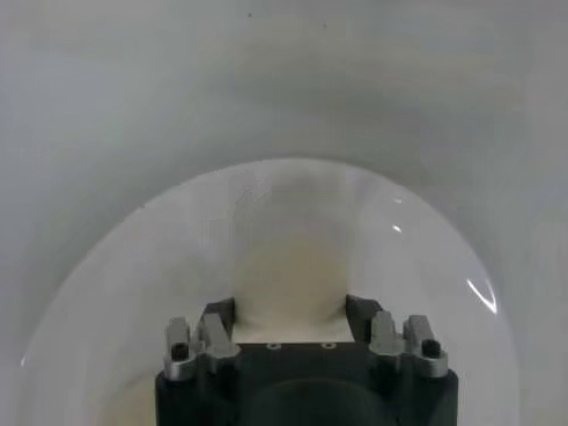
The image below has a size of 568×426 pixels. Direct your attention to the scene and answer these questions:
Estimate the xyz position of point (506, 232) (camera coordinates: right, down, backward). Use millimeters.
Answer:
(169, 15, -293)

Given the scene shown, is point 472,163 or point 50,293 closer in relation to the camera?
point 50,293

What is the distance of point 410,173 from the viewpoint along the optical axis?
275 mm

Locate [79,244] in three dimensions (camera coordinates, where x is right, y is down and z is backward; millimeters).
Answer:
(-122, 19, -223)

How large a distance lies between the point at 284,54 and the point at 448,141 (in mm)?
134

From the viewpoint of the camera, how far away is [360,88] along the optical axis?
267mm

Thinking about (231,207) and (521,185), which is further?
(521,185)

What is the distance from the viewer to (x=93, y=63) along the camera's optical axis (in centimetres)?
22.7

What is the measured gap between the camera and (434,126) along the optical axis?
28.0cm

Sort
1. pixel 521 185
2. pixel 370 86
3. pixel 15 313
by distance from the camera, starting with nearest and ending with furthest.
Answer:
1. pixel 15 313
2. pixel 370 86
3. pixel 521 185

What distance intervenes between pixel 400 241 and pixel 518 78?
16.5 cm

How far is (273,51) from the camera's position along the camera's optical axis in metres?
0.253

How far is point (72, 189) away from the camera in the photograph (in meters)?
0.223

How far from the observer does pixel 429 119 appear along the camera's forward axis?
10.99 inches

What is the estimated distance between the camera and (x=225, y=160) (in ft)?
0.801

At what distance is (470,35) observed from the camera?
0.946 ft

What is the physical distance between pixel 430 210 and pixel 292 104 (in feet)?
0.379

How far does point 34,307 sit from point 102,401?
6.8cm

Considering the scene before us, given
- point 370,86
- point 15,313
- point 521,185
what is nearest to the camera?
point 15,313

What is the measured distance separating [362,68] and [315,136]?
60 millimetres

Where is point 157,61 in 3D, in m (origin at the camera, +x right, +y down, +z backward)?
(-0.078, -0.094, -0.235)

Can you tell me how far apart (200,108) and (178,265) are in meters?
0.099

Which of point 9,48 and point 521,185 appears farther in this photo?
point 521,185
